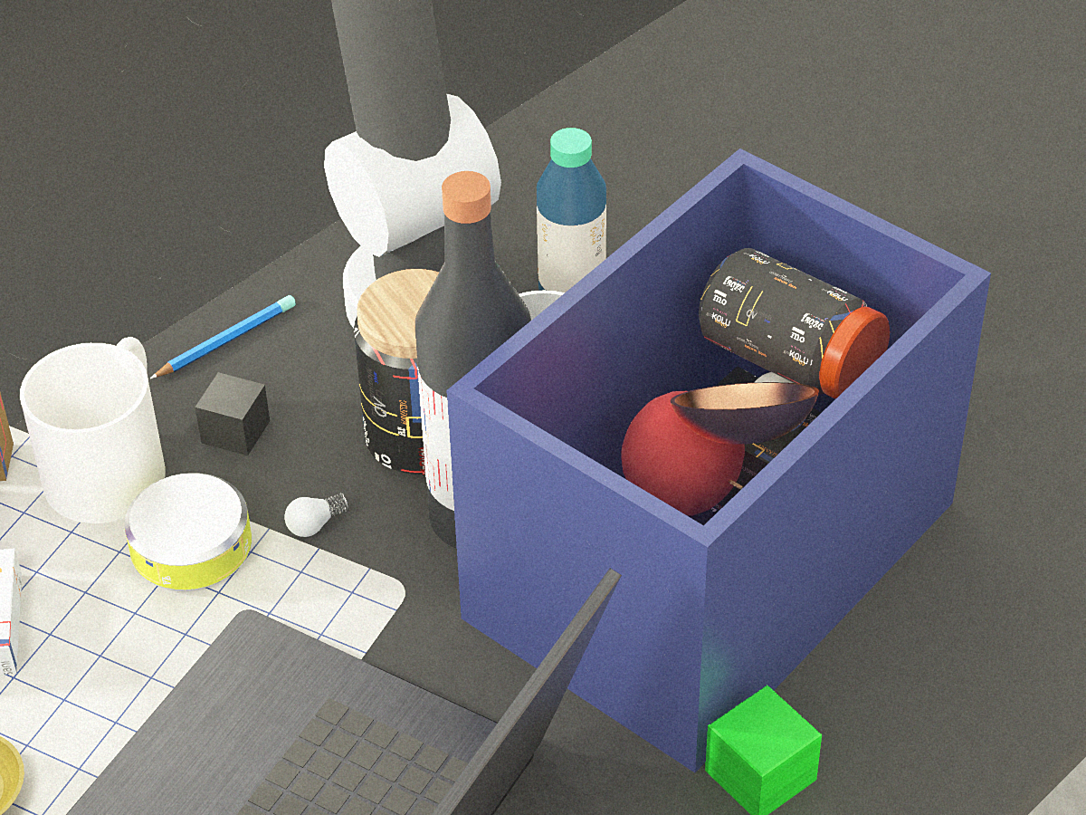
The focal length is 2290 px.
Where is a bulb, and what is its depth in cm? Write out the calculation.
Pixel: (312, 513)
Edge pixels: (285, 519), (340, 512)
Size in pixels = sqrt((340 - 285)^2 + (519 - 512)^2) = 55 px
True size: about 4.0 cm
Depth = focal length * true size / size in pixels = 2290 * 4.0 / 55 = 166.5 cm
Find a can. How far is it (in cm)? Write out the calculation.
Pixel: (188, 532)
Edge pixels: (127, 544), (248, 519)
Size in pixels = sqrt((248 - 127)^2 + (544 - 519)^2) = 124 px
True size: about 8.3 cm
Depth = focal length * true size / size in pixels = 2290 * 8.3 / 124 = 153.3 cm
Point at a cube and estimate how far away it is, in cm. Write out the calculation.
Pixel: (762, 752)
Edge pixels: (724, 714), (801, 790)
Size in pixels = sqrt((801 - 724)^2 + (790 - 714)^2) = 108 px
True size: about 7.0 cm
Depth = focal length * true size / size in pixels = 2290 * 7.0 / 108 = 148.4 cm
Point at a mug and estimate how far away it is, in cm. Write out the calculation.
Pixel: (97, 455)
Edge pixels: (77, 344), (108, 522)
Size in pixels = sqrt((108 - 77)^2 + (522 - 344)^2) = 181 px
True size: about 12.7 cm
Depth = focal length * true size / size in pixels = 2290 * 12.7 / 181 = 160.7 cm
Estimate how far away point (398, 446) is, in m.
1.630
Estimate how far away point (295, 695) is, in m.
1.501
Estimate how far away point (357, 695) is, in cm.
150.1
